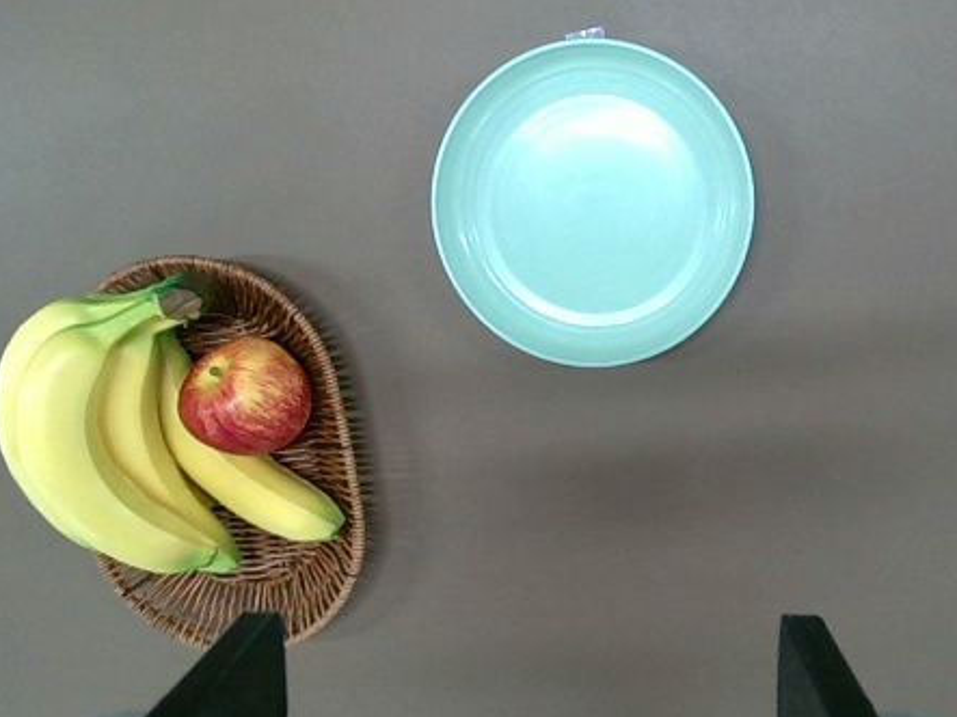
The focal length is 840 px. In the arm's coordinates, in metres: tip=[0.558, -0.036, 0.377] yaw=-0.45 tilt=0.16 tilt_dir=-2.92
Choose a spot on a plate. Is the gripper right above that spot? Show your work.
Plate: pixel (592, 182)
Going straight down, the gripper lands at: (648, 301)
Error right in the image ≈ -0.034 m
Error up in the image ≈ 0.076 m
Image right, in the arm's axes = (cos(yaw), sin(yaw)) = (cos(-0.45), sin(-0.45)) = (0.900, -0.435)
Image up, in the arm's axes = (-sin(yaw), cos(yaw)) = (0.435, 0.900)
Move = error right × image right + error up × image up = -0.034 × (0.900, -0.435) + 0.076 × (0.435, 0.900) = (0.002, 0.083) m
Target = tip + move = (0.558, -0.036) + (0.002, 0.083) = (0.560, 0.047) m
Length of the move = √(0.002² + 0.083²) = 0.083 m
Lined up (within 0.02 m)? 0.083 ≥ 0.02, so no
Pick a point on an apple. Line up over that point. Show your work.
Apple: pixel (247, 394)
Going straight down, the gripper lands at: (648, 301)
Error right in the image ≈ -0.238 m
Error up in the image ≈ -0.045 m
Image right, in the arm's axes = (cos(yaw), sin(yaw)) = (cos(-0.45), sin(-0.45)) = (0.900, -0.435)
Image up, in the arm's axes = (-sin(yaw), cos(yaw)) = (0.435, 0.900)
Move = error right × image right + error up × image up = -0.238 × (0.900, -0.435) + (-0.045) × (0.435, 0.900) = (-0.234, 0.063) m
Target = tip + move = (0.558, -0.036) + (-0.234, 0.063) = (0.324, 0.027) m
Length of the move = √((-0.234)² + 0.063²) = 0.242 m
Already lined up (within 0.02 m)? 0.242 ≥ 0.02, so no
